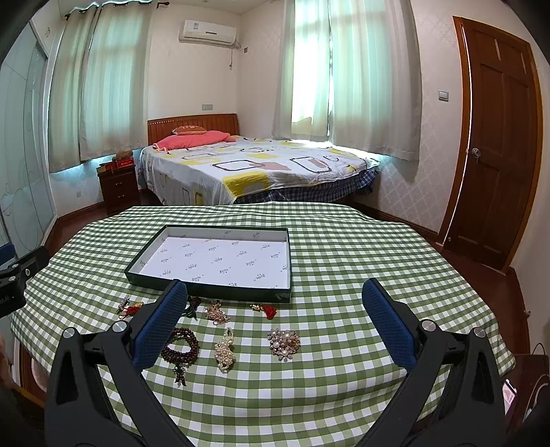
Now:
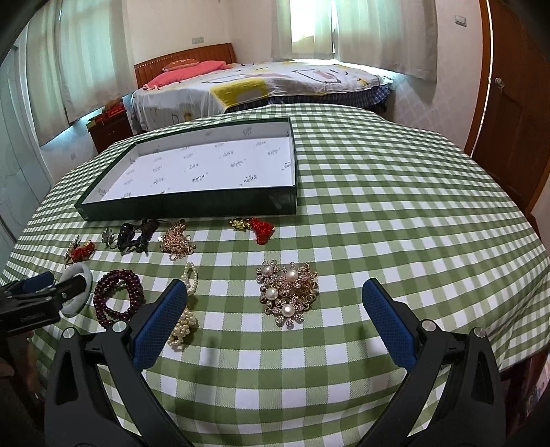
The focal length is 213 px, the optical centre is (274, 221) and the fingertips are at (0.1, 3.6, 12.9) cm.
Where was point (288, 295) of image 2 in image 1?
[284, 346]
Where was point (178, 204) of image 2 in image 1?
[214, 290]
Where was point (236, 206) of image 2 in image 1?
[253, 297]
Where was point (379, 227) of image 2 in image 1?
[338, 311]
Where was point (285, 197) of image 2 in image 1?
[283, 294]
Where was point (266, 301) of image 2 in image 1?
[273, 348]
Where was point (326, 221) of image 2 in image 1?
[307, 307]
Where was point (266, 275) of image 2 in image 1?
[273, 335]
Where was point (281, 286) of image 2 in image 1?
[281, 341]
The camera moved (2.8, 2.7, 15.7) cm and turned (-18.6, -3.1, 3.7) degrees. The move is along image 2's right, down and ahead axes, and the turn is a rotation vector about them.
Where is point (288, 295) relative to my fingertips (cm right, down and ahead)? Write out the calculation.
Match in image 1: (284, 346)
Lens distortion: too large to triangulate
Depth by eye ≈ 14.6 cm
Right of the camera ≈ 1.0 cm
Down from the camera ≈ 5.3 cm
Offset = (right, down, depth) - fingertips = (1.0, 5.3, 14.6) - (0.1, 3.6, 12.9) = (0.9, 1.7, 1.7) cm
Between the fingers? no
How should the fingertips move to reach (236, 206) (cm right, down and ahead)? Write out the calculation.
Match in image 1: (253, 297)
Lens distortion: small
Without the rotation = (253, 297) rotated by (18.6, 3.1, -3.7) degrees = (268, 226)
Parallax in x = 268 - 236 = 32 px
Pixels from centre = 268 - 274 = -6 px
Depth = (focal length * move right - pixels from centre * move ahead) / parallax = (213 * 2.8 - (-6) * 15.7) / 32 = (596.4 - (-94.2)) / 32 = 690.6 / 32 = 21.6 cm
Right of the camera = (x - centre x) * depth / focal length = (236 - 274) * 21.6 / 213 = -3.9 cm
Down from the camera = (y - centre y) * depth / focal length = (206 - 221) * 21.6 / 213 = -1.5 cm
Offset = (right, down, depth) - fingertips = (-3.9, -1.5, 21.6) - (0.1, 3.6, 12.9) = (-4.0, -5.1, 8.7) cm
Between the fingers? no
